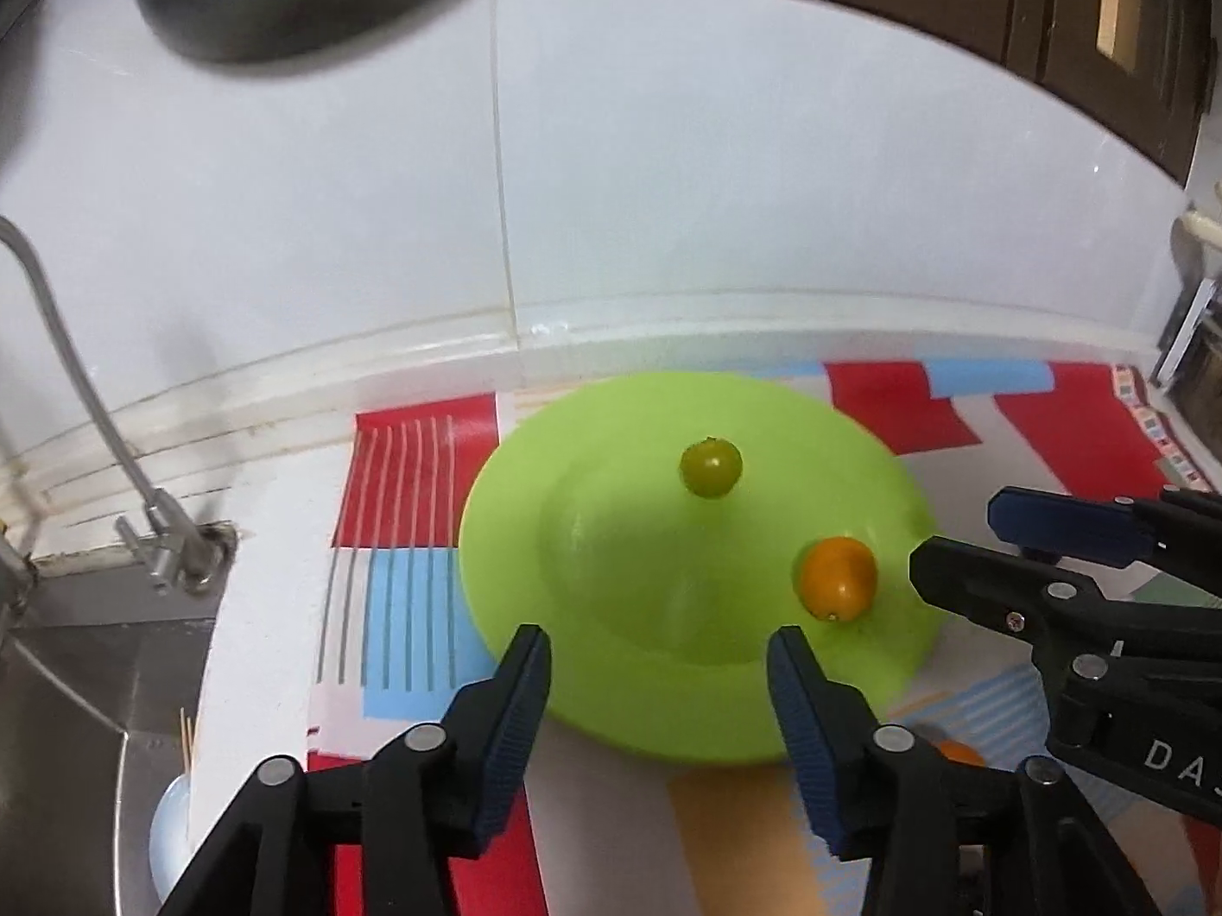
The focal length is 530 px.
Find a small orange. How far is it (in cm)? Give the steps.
Location: (839, 565)
Opposite edges: (837, 537), (837, 621)
Apparent size = 621 − 537 = 84 px
Physical size ≈ 3.4 cm
Depth = focal length × physical size / apparent size = 530 × 3.4 / 84 = 21.5 cm
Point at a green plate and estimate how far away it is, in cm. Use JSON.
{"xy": [657, 593], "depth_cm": 22.3}
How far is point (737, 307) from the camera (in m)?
0.311
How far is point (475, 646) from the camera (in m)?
0.204
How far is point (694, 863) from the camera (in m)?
0.152
